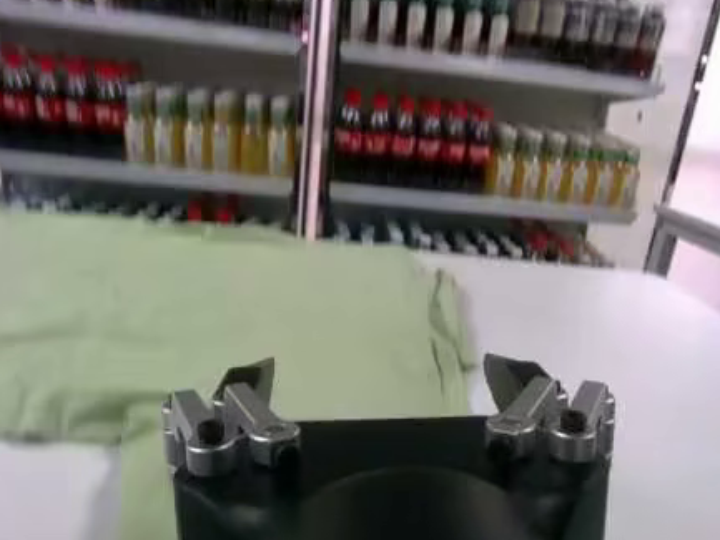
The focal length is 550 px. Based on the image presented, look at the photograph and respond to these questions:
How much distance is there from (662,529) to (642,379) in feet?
0.571

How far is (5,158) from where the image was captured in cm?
144.4

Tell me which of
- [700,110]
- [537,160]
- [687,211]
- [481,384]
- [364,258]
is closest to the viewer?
[481,384]

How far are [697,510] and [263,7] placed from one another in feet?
4.836

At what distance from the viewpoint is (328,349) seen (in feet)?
1.378

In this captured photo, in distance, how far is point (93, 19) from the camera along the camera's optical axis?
4.548ft

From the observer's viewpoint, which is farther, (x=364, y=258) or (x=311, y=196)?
(x=311, y=196)

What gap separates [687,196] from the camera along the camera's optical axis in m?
2.239

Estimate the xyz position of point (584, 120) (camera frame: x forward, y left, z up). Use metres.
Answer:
(1.822, -0.756, 0.503)

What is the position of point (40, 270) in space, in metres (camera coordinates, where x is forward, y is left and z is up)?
(0.519, 0.291, 0.000)

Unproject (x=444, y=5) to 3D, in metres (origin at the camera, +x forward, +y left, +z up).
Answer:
(1.436, -0.222, 0.685)

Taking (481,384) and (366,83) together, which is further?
(366,83)

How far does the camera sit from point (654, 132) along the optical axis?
1538mm

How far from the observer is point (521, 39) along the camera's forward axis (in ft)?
4.822

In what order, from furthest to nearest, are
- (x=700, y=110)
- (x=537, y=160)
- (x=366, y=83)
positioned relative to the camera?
1. (x=700, y=110)
2. (x=366, y=83)
3. (x=537, y=160)

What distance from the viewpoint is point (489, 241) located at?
163.1cm

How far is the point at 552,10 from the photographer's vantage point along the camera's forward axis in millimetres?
1437

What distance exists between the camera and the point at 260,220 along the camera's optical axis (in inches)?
65.40

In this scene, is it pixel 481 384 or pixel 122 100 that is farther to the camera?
pixel 122 100

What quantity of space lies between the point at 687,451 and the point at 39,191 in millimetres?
1804

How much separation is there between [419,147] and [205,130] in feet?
1.863

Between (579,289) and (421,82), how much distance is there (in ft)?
4.162

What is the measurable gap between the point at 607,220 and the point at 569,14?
565 mm
